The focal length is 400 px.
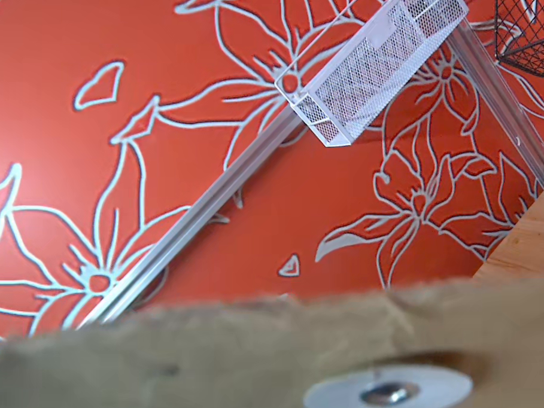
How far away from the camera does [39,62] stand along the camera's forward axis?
64.9 centimetres

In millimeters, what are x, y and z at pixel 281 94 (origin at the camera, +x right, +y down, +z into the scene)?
(23, -162, 678)

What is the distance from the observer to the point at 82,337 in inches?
2.69

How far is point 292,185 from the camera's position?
694 millimetres

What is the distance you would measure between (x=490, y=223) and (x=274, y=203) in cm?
43.1

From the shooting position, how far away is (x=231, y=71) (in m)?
0.669

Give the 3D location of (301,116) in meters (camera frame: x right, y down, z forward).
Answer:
(0.053, -0.127, 0.649)

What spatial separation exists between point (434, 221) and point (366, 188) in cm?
15.2

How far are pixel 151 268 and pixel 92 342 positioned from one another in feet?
2.041

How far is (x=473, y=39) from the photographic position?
0.660 metres

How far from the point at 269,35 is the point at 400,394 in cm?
66.0

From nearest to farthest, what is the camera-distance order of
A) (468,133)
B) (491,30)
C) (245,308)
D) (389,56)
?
(245,308) < (389,56) < (491,30) < (468,133)

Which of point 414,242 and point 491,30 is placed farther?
point 414,242

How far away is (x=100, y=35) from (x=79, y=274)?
317mm

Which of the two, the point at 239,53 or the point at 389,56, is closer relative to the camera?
the point at 389,56

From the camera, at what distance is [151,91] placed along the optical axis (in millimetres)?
662

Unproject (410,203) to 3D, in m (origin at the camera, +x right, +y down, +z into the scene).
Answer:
(0.258, -0.003, 0.715)

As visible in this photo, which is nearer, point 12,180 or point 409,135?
point 12,180

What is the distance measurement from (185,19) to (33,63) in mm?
203

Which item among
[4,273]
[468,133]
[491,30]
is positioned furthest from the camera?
[468,133]

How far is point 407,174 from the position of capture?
71.0 cm

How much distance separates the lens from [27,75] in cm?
64.9

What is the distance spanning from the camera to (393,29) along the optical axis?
0.530 m
